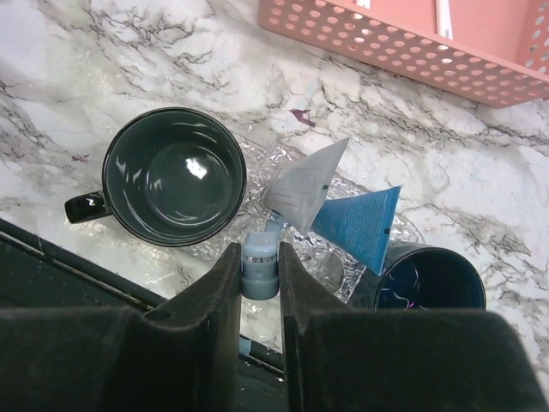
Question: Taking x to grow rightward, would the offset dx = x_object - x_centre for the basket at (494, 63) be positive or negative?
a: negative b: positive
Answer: b

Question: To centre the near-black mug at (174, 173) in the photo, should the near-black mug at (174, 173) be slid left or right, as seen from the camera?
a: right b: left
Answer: a

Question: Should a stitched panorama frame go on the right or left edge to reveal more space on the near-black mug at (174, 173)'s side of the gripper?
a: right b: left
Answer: b

